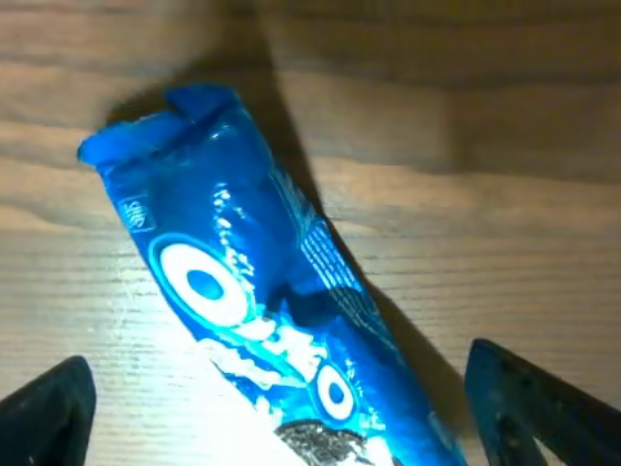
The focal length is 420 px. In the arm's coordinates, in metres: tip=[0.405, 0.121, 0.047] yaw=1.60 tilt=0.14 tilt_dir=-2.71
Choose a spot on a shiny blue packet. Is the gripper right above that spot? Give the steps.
Shiny blue packet: at (269, 299)
Going straight down, the gripper lands at: (272, 335)
Error right in the picture ≈ -0.001 m
Error up in the picture ≈ 0.010 m
Picture right, in the arm's axes = (cos(yaw), sin(yaw)) = (cos(1.60), sin(1.60)) = (-0.029, 1.000)
Picture up, in the arm's axes = (-sin(yaw), cos(yaw)) = (-1.000, -0.029)
Move = error right · picture right + error up · picture up = -0.001 · (-0.029, 1.000) + 0.010 · (-1.000, -0.029) = (-0.010, -0.001) m
Goal = tip + move = (0.405, 0.121) + (-0.010, -0.001) = (0.395, 0.120) m
Distance to move = √((-0.010)² + (-0.001)²) = 0.010 m
Lined up (within 0.02 m)? 0.010 < 0.02, so yes
